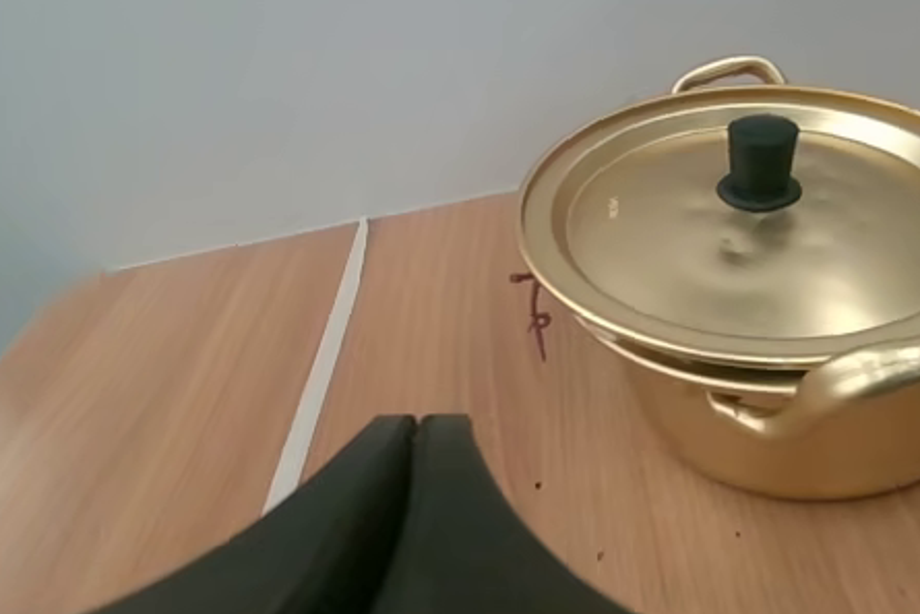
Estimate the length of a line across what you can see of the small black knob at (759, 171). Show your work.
True size: about 3.2 cm
Edge pixels: (759, 114), (759, 211)
Size in the image = 211 - 114 = 97 px
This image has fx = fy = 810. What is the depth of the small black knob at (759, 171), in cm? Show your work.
Distance = focal length * true size / size in the image = 810 * 3.2 / 97 = 26.7 cm
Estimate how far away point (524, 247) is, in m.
0.270
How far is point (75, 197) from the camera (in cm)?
50.9
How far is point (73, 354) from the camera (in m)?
0.457
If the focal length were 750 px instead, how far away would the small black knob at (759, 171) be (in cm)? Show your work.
Distance = focal length * true size / size in the image = 750 * 3.2 / 97 = 24.7 cm
